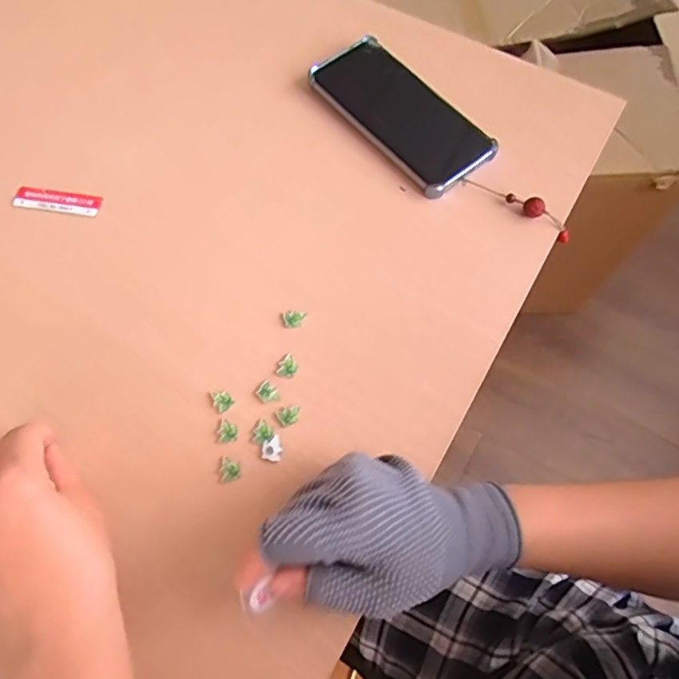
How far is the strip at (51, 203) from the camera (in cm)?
45.2
